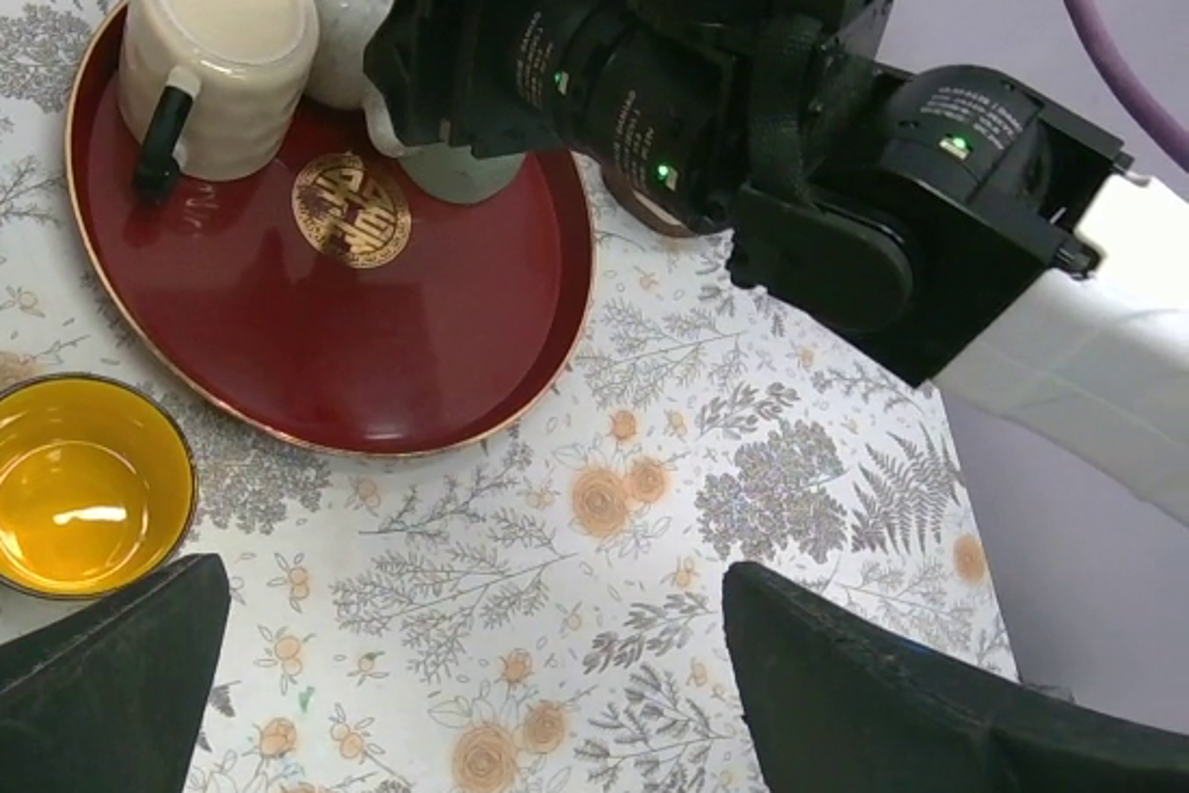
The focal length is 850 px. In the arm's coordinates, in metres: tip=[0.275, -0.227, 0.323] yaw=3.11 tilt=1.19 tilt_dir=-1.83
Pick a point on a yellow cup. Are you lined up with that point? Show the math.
Yellow cup: pixel (72, 487)
Going straight down, the gripper lands at: (174, 650)
Gap right in the image ≈ -0.053 m
Gap up in the image ≈ 0.071 m
Image right, in the arm's axes = (cos(yaw), sin(yaw)) = (cos(3.11), sin(3.11)) = (-1.000, 0.032)
Image up, in the arm's axes = (-sin(yaw), cos(yaw)) = (-0.032, -1.000)
Move = gap right · image right + gap up · image up = -0.053 · (-1.000, 0.032) + 0.071 · (-0.032, -1.000) = (0.051, -0.073) m
New position = tip + move = (0.275, -0.227) + (0.051, -0.073) = (0.326, -0.300) m
Length of the move = √(0.051² + (-0.073)²) = 0.089 m
Lined up (within 0.02 m)? 0.089 ≥ 0.02, so no
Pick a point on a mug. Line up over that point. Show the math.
Mug: pixel (221, 39)
Going straight down, the gripper lands at: (174, 650)
Gap right in the image ≈ -0.021 m (as if seen from straight overhead; perspective puts the point's pixel right of the landing spot)
Gap up in the image ≈ 0.263 m
Image right, in the arm's axes = (cos(yaw), sin(yaw)) = (cos(3.11), sin(3.11)) = (-1.000, 0.032)
Image up, in the arm's axes = (-sin(yaw), cos(yaw)) = (-0.032, -1.000)
Move = gap right · image right + gap up · image up = -0.021 · (-1.000, 0.032) + 0.263 · (-0.032, -1.000) = (0.013, -0.264) m
New position = tip + move = (0.275, -0.227) + (0.013, -0.264) = (0.288, -0.491) m
Length of the move = √(0.013² + (-0.264)²) = 0.264 m
Lined up to begin with (within 0.02 m)? 0.264 ≥ 0.02, so no
